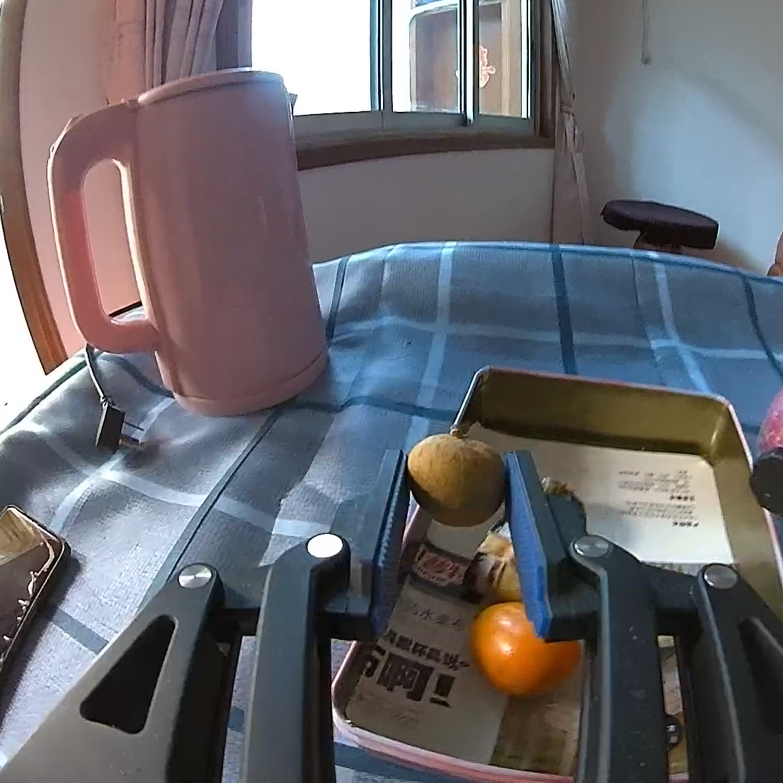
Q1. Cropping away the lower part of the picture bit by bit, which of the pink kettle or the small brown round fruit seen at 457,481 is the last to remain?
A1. The pink kettle

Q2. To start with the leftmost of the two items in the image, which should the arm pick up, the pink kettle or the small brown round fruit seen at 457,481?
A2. The pink kettle

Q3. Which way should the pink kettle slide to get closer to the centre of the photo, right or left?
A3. Right

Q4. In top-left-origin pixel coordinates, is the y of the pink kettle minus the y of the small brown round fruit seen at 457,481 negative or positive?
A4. Negative

